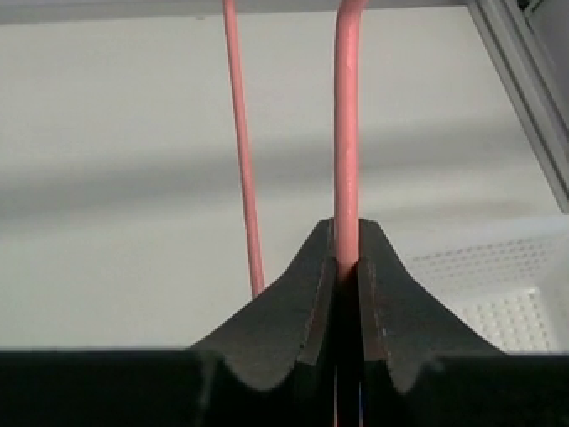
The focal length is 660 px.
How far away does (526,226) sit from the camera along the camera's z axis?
558mm

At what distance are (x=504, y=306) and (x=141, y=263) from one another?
0.34m

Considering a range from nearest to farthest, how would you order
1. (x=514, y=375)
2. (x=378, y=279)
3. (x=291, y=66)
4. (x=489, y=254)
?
(x=514, y=375), (x=378, y=279), (x=489, y=254), (x=291, y=66)

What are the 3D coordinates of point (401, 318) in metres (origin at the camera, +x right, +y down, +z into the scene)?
(0.016, 0.014, 0.089)

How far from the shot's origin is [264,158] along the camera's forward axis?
63.7 centimetres

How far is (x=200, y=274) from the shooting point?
1.905 feet

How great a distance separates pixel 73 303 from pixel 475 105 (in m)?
0.47

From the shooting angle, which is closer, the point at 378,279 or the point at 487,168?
the point at 378,279

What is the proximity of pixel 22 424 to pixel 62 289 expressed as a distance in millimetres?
544

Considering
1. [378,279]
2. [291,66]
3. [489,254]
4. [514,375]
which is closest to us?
[514,375]

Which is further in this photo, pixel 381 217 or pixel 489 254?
pixel 381 217

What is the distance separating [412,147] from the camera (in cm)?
68.3

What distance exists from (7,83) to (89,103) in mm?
71

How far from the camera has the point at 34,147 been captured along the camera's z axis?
589mm

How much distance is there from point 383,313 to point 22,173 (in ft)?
1.78

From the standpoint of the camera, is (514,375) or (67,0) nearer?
(514,375)

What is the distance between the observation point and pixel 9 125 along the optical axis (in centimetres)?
59.2

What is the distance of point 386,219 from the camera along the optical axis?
64.4cm

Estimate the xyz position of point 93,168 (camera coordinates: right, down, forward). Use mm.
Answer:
(-165, -40, 594)

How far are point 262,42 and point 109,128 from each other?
7.31 inches

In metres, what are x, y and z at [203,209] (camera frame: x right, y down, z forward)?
(-0.071, -0.005, 0.604)

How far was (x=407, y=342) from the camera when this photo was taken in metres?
0.08

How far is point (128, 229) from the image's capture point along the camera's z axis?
0.58 m
